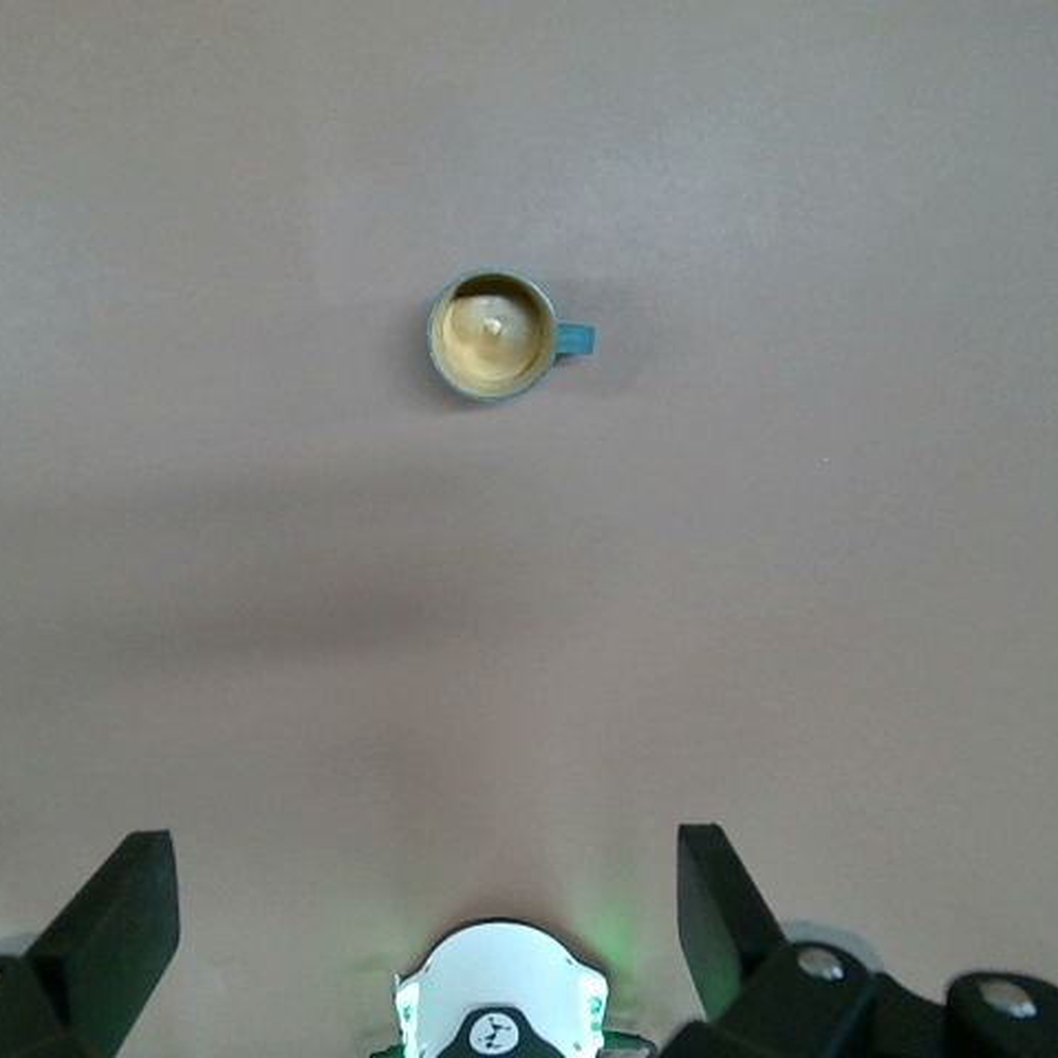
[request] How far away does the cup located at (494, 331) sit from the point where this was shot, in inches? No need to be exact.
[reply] Around 24 in.
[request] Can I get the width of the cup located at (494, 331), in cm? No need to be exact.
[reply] Around 9 cm.
